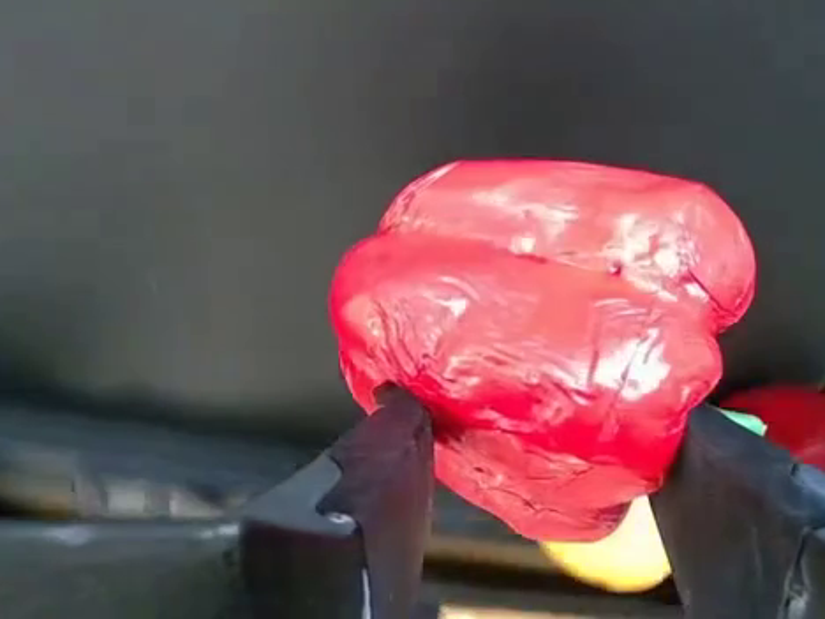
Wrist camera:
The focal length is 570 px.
In camera depth, does carrying the yellow lemon to the red pepper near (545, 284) take it farther from the lens or closer to the lens?
A) closer
B) farther

A

Hey, quick question: would the red pepper be narrow enough for the gripper if the fingers open to 1 inch?
A) No
B) Yes

A

In image coordinates, must the red pepper move up or down to reach the yellow lemon?
A) down
B) up

A

Which way, right or left, should the red pepper be shifted to be centred horizontally in the image?
A) left
B) right

A

